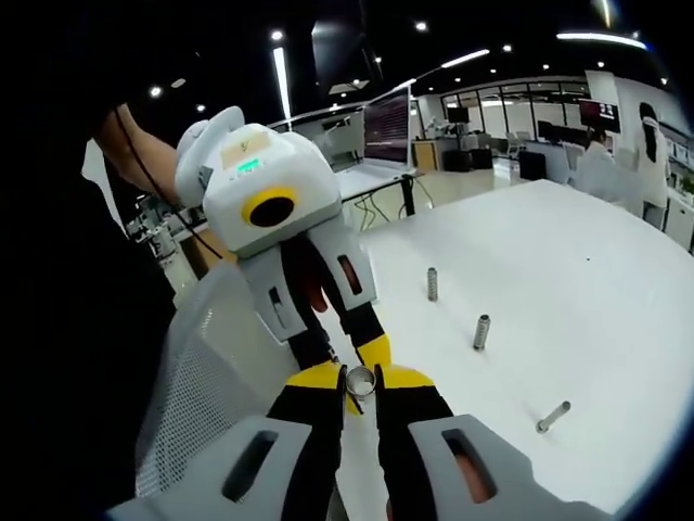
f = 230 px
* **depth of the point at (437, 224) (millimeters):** 596
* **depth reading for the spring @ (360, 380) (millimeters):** 112
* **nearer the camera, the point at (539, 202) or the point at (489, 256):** point at (489, 256)
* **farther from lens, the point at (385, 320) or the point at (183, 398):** point at (385, 320)
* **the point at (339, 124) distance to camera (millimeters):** 5349
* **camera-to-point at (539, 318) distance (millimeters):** 253
